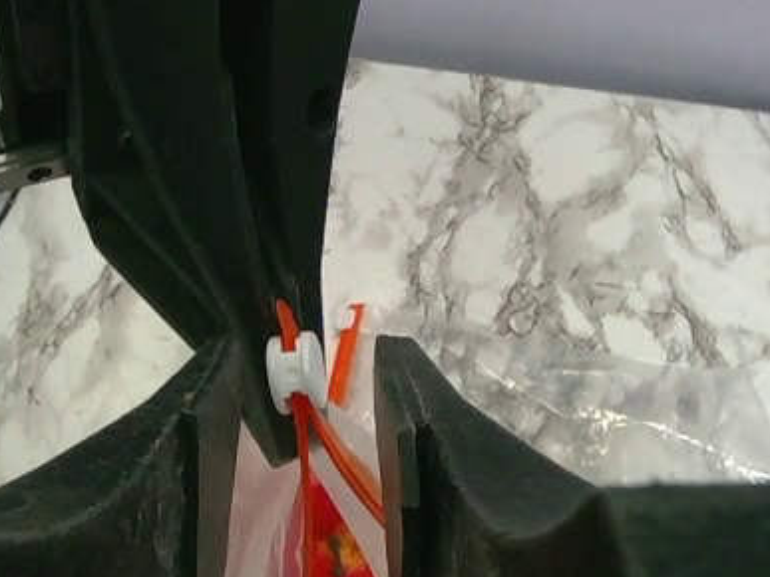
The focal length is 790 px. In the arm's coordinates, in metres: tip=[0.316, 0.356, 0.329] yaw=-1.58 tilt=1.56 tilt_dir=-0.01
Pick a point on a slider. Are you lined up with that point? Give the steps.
Slider: pixel (297, 365)
Where the gripper would land if it went straight down: (306, 373)
Error right in the picture ≈ -0.002 m
Error up in the picture ≈ 0.002 m
Picture right, in the arm's axes = (cos(yaw), sin(yaw)) = (cos(-1.58), sin(-1.58)) = (-0.009, -1.000)
Picture up, in the arm's axes = (-sin(yaw), cos(yaw)) = (1.000, -0.009)
Move = error right × picture right + error up × picture up = -0.002 × (-0.009, -1.000) + 0.002 × (1.000, -0.009) = (0.002, 0.002) m
New position = tip + move = (0.316, 0.356) + (0.002, 0.002) = (0.318, 0.358) m
Distance to move = √(0.002² + 0.002²) = 0.003 m
Lined up (within 0.02 m)? 0.003 < 0.02, so yes
